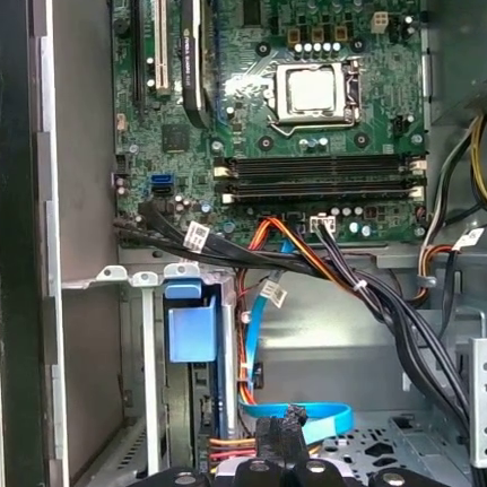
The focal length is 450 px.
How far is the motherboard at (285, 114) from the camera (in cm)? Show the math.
Real span ≈ 24.3 cm
Opposite edges: (115, 114), (423, 114)
Span in the image = 423 − 115 = 308 px
Distance = focal length × real span ÷ span in the image = 450 × 24.3 ÷ 308 = 35.5 cm
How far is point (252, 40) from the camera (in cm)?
35.3
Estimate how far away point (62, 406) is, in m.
0.206
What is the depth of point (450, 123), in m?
0.354
